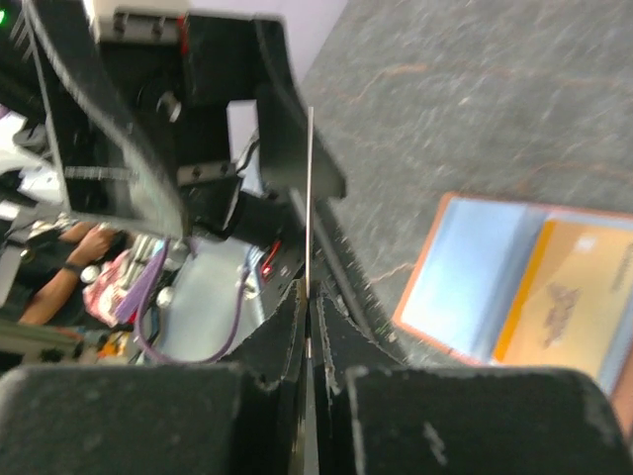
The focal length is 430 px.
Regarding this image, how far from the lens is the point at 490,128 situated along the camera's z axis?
0.308 meters

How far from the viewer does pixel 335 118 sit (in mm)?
526

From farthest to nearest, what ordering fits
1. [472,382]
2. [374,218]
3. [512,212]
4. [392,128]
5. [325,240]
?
1. [325,240]
2. [392,128]
3. [374,218]
4. [512,212]
5. [472,382]

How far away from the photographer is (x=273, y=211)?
510 millimetres

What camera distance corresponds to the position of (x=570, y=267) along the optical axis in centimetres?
21.9

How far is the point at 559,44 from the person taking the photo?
0.926ft

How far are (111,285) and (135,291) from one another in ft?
1.499

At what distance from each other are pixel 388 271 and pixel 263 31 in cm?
20.0

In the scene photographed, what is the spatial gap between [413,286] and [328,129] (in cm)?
28.8

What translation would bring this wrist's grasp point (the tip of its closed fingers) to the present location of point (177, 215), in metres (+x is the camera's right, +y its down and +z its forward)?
(-0.052, -0.026, 0.016)

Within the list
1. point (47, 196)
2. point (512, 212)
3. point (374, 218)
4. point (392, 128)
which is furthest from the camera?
point (47, 196)

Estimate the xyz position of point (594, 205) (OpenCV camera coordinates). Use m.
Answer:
(0.149, -0.017, 0.227)

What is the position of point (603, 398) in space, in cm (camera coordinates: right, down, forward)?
(2.2, 1.2, 3.2)

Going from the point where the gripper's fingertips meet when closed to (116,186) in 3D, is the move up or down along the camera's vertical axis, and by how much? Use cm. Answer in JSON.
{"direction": "up", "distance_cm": 4.1}

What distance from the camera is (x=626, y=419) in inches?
7.11

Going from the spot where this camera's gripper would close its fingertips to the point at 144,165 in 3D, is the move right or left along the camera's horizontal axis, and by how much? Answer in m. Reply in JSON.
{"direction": "left", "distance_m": 0.067}

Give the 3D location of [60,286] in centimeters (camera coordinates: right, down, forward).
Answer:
(-82.3, 15.7, 135.9)

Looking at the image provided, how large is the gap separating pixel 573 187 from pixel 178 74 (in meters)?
0.233

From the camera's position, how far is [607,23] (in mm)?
257

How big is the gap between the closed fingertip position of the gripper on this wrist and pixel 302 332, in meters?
0.055

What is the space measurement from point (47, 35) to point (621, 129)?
0.282 meters

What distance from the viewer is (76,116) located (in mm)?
195

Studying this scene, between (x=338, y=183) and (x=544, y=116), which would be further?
(x=544, y=116)

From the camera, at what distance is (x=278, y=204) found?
52.8cm

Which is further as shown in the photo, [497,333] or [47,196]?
[47,196]

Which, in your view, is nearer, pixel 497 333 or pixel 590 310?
pixel 590 310

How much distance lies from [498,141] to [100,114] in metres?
0.249
